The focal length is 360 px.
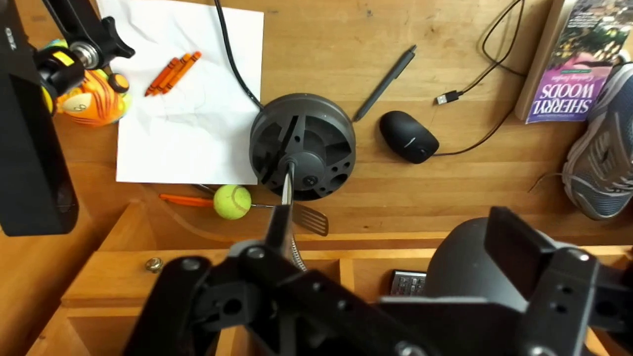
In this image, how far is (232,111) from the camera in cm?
56.0

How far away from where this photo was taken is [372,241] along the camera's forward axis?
70.2cm

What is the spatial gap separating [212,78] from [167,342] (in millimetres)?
504

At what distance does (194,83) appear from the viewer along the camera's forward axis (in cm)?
53.5

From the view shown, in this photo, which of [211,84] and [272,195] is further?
[272,195]

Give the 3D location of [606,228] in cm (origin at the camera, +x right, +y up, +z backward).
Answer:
(56.5, -9.7, -71.3)

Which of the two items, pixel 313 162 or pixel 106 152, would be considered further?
pixel 106 152

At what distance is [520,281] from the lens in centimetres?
13.4

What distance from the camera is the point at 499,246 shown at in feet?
0.488

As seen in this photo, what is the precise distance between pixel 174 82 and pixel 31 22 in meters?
0.193

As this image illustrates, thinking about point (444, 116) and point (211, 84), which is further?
point (444, 116)

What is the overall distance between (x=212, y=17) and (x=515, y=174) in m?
0.556

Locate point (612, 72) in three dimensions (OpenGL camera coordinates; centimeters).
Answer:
(40.8, 14.8, -50.3)

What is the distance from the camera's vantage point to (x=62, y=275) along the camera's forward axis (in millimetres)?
593

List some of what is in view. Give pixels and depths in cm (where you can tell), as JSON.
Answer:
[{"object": "small round button", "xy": [309, 180], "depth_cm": 53.2}, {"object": "shade", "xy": [464, 252]}, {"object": "mouse", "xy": [409, 137], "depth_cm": 56.5}]

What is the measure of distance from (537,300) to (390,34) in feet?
1.579

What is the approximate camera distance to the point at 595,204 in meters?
0.598

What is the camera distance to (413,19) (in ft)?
1.625
